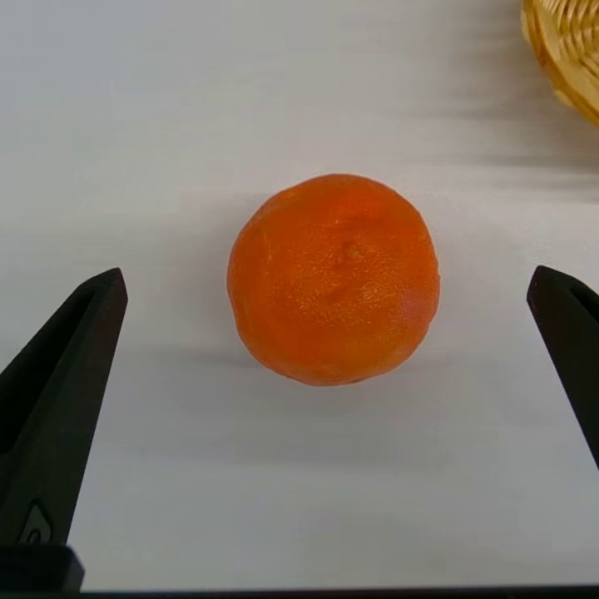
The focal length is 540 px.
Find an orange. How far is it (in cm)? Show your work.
Pixel: (333, 279)
Edge pixels: (232, 306), (435, 255)
Size in pixels = √((435 − 232)² + (306 − 255)²) = 209 px
True size ≈ 6.9 cm
Distance = focal length × true size / size in pixels = 540 × 6.9 / 209 = 17.8 cm
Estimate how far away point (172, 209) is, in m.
0.239
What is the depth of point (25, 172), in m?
0.242
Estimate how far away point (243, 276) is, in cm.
17.5
